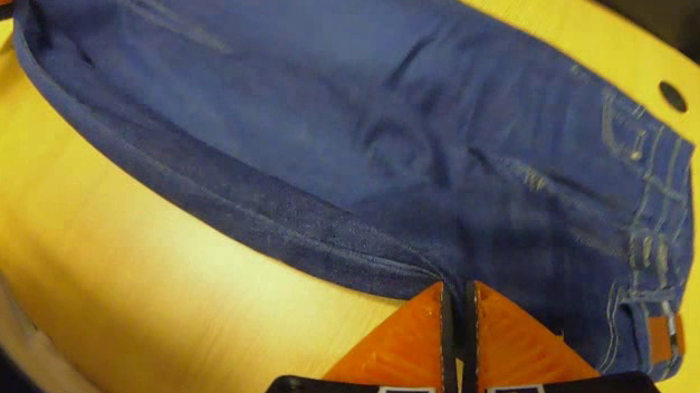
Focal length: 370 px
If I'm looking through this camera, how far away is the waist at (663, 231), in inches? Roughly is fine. 9in
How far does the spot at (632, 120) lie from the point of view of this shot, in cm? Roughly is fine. 28cm
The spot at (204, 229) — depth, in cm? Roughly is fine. 24cm
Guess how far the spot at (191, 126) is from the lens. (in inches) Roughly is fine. 10in
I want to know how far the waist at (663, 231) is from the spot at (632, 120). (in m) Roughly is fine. 0.14m
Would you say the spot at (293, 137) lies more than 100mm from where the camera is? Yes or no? Yes
